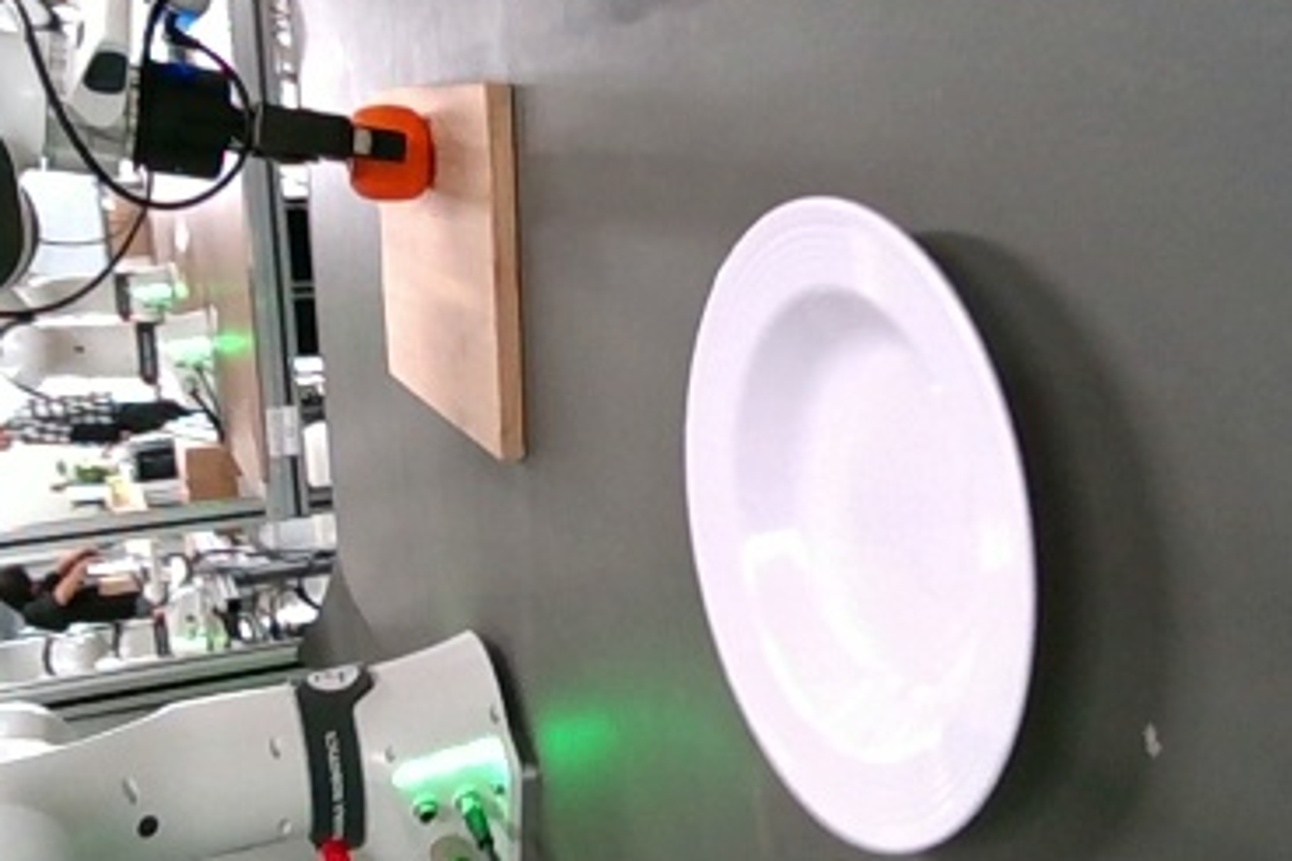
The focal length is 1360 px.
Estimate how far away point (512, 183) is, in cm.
84.3
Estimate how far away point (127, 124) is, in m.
0.82
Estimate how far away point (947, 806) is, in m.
0.41
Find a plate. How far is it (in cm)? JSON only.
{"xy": [863, 523], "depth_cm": 49.2}
